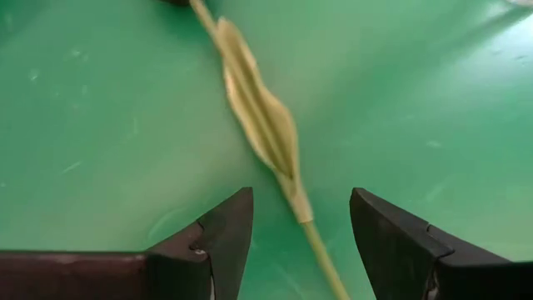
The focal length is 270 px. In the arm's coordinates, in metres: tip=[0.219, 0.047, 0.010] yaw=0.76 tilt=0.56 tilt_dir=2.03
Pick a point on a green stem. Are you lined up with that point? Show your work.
Green stem: at (291, 196)
Spot straight below the gripper: (277, 201)
Error right in the picture ≈ 0.006 m
Error up in the picture ≈ 0.002 m
Picture right, in the arm's axes = (cos(yaw), sin(yaw)) = (cos(0.76), sin(0.76)) = (0.725, 0.689)
Picture up, in the arm's axes = (-sin(yaw), cos(yaw)) = (-0.689, 0.725)
Move = error right * picture right + error up * picture up = 0.006 * (0.725, 0.689) + 0.002 * (-0.689, 0.725) = (0.003, 0.006) m
New position = tip + move = (0.219, 0.047) + (0.003, 0.006) = (0.222, 0.053) m
Distance to move = sqrt(0.003^2 + 0.006^2) = 0.007 m
Lined up (within 0.02 m)? 0.007 < 0.02, so yes
